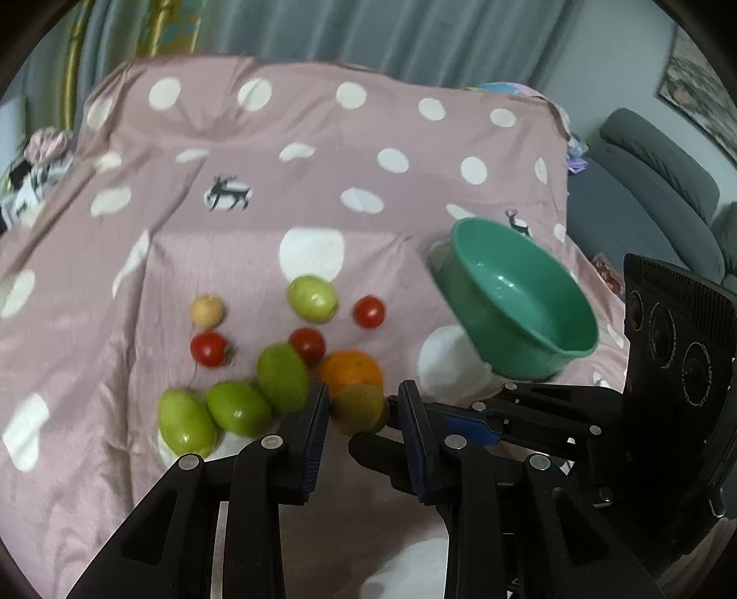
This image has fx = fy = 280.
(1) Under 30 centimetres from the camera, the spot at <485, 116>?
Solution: No.
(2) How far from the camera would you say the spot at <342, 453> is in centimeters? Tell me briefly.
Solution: The depth is 17.4 centimetres.
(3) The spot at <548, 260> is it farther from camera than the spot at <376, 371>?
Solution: Yes.
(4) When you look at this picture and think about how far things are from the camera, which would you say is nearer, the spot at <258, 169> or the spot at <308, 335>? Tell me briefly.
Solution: The spot at <308, 335> is nearer the lens.
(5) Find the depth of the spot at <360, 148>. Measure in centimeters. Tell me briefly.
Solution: Looks like 50.4 centimetres.
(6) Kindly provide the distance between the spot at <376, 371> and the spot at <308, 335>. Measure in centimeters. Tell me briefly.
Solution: Roughly 5.7 centimetres in a straight line.
